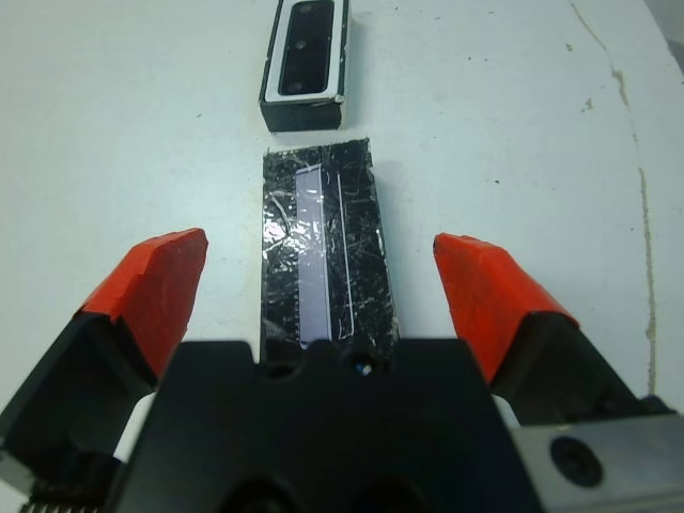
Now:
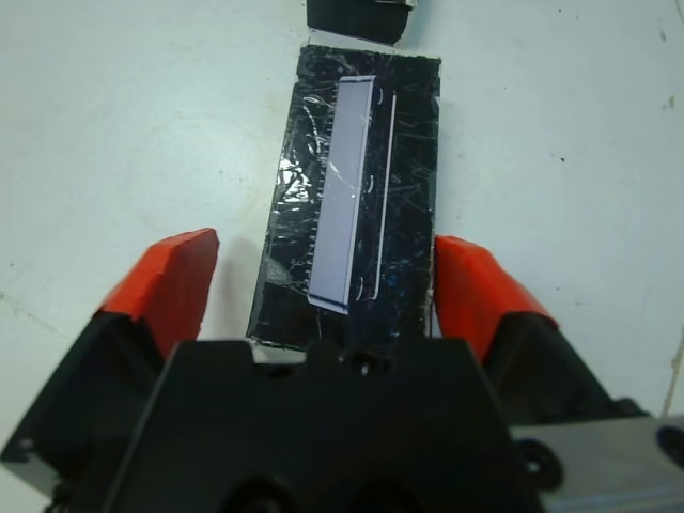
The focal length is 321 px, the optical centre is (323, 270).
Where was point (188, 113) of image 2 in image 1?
[192, 221]
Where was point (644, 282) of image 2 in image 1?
[599, 267]
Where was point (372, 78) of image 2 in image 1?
[319, 166]
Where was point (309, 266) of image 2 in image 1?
[297, 319]
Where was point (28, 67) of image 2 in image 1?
[67, 213]
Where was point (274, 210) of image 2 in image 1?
[263, 282]
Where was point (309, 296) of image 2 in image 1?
[301, 343]
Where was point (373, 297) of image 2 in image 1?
[351, 333]
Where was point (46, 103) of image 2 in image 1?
[86, 237]
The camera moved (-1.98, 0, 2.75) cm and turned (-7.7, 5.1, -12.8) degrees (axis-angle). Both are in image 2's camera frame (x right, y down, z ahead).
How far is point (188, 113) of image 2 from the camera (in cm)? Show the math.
Same point in image 1: (192, 221)
Lens distortion: small
Without the rotation = (192, 221) rotated by (7.7, -5.1, 12.8) degrees = (172, 139)
Shift in y = 139 - 113 = 26 px
Pixels from centre = 139 - 270 = -131 px
Depth = (focal length * move down - pixels from centre * move ahead) / shift = (321 * 0 - (-131) * 2.75) / 26 = (0 - (-360.25)) / 26 = 360.25 / 26 = 13.9 cm
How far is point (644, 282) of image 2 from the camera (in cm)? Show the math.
Same point in image 1: (599, 267)
Lens distortion: too large to triangulate
Depth: about 12.8 cm
